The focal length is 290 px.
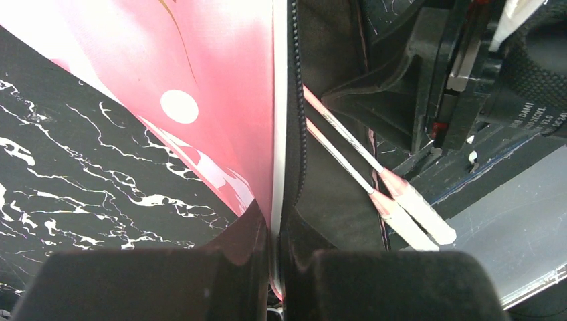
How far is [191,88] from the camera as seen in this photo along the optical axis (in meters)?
0.21

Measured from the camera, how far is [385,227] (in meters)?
0.38

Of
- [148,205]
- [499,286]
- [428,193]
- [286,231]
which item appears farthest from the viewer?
[499,286]

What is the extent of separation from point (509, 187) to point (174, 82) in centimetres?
47.1

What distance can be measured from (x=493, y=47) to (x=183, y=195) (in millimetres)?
278

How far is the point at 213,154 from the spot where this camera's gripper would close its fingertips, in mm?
130

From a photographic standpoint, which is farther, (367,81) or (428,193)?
(428,193)

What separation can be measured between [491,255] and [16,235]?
694 millimetres

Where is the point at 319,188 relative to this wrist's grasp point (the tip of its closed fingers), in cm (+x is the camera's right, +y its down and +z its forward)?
(4.9, 1.0, 17.9)

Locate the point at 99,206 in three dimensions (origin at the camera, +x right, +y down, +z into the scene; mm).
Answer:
(-181, 44, 291)

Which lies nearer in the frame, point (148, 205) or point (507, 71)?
point (507, 71)

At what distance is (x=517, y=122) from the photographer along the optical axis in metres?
0.14

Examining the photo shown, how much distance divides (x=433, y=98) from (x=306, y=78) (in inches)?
5.25

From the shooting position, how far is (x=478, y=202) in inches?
16.64

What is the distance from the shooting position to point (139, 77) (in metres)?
0.21

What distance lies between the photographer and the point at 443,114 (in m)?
0.16

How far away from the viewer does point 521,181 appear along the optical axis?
1.365ft

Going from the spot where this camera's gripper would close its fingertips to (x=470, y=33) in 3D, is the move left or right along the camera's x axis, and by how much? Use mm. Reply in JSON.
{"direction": "right", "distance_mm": 85}

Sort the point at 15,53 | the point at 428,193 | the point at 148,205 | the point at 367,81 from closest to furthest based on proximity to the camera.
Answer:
the point at 367,81 < the point at 15,53 < the point at 148,205 < the point at 428,193

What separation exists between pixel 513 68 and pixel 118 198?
0.32m

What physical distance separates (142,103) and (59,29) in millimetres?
70

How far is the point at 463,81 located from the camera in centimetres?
12.8

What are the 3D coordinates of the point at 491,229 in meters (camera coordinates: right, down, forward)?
(0.350, 0.107, 0.469)

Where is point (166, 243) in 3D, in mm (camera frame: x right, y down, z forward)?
(-130, 92, 336)

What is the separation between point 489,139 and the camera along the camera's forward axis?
36.0 cm

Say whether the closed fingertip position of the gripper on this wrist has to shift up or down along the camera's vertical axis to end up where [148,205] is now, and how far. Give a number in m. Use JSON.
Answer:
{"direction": "down", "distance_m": 0.026}

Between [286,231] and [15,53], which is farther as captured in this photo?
[15,53]
